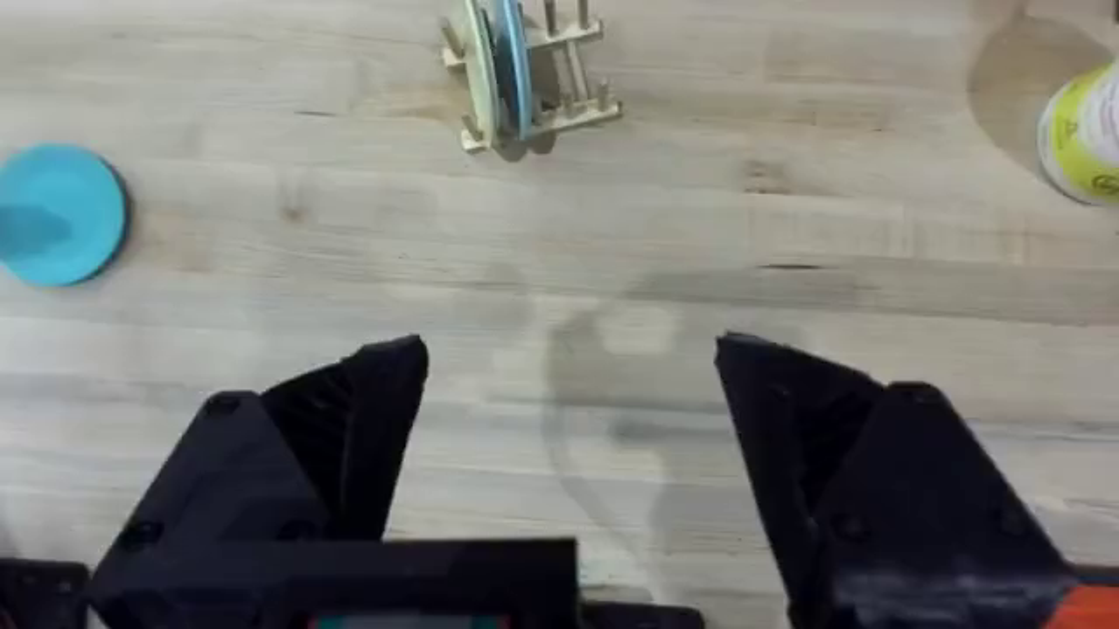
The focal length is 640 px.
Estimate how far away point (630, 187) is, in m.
0.517
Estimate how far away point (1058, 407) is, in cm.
50.5
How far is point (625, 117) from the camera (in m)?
0.518
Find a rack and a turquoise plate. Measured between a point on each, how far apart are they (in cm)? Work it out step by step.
Rack: pixel (521, 76), depth ≈ 40.9 cm
Turquoise plate: pixel (56, 215), depth ≈ 52.2 cm
Offset across the image ≈ 39.5 cm
Depth offset = 52.2 - 40.9 = 11.3 cm
Distance = √(offset across the image² + depth offset²) = √(39.5² + 11.3²) = 41.1 cm
